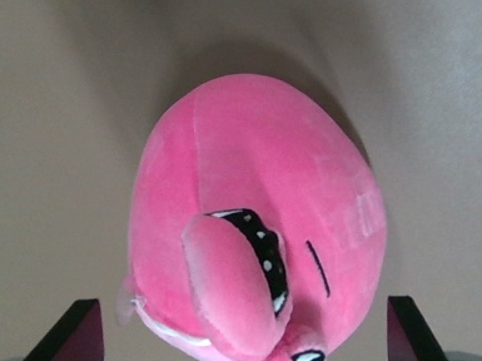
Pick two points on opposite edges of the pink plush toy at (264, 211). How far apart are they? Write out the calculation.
True size: about 15.2 cm
Edge pixels: (189, 353), (320, 108)
Size in the image = sqrt((320 - 189)^2 + (353 - 108)^2) = 278 px
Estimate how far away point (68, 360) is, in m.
0.124
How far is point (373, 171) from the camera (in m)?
0.343
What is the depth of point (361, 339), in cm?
37.9
